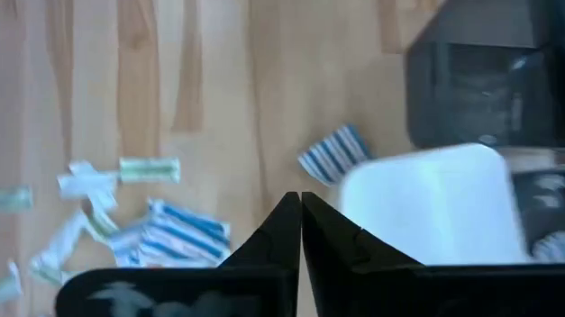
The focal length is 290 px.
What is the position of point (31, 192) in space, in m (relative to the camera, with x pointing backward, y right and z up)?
(-0.278, -0.243, -0.033)

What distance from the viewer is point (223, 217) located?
292 millimetres

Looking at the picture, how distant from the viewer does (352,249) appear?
64mm

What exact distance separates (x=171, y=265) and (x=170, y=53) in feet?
0.70

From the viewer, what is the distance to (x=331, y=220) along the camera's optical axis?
0.08 meters

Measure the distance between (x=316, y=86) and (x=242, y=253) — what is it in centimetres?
27.6

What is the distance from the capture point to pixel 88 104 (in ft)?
0.96

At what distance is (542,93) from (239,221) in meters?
0.37

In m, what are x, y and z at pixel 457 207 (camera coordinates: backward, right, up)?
(-0.296, 0.176, -0.049)

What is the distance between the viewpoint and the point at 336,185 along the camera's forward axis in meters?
0.31

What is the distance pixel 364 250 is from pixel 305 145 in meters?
0.25

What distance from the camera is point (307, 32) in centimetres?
32.2

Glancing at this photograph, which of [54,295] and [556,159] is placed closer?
[54,295]

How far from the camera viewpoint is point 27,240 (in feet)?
0.90

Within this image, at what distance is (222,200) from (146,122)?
0.362 ft

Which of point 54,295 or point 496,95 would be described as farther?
point 496,95

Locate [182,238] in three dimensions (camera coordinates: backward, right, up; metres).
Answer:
(-0.279, -0.096, -0.076)

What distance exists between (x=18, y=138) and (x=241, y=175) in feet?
0.73

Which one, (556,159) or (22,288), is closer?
(22,288)

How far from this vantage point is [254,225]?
295 mm

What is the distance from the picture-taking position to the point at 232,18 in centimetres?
31.6
